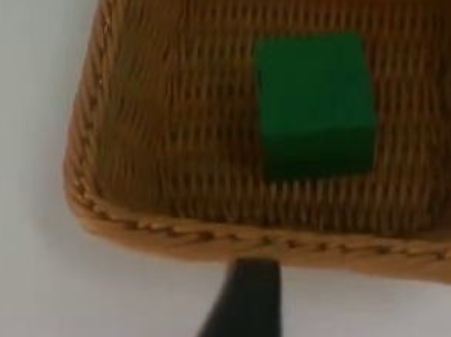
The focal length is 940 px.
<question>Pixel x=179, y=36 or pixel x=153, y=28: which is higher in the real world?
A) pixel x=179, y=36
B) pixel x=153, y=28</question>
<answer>B</answer>
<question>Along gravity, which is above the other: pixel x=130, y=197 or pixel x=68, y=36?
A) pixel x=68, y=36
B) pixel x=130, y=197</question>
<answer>B</answer>
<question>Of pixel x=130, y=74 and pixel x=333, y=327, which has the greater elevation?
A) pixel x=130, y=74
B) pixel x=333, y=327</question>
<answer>A</answer>
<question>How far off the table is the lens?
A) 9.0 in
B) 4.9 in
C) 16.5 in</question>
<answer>C</answer>
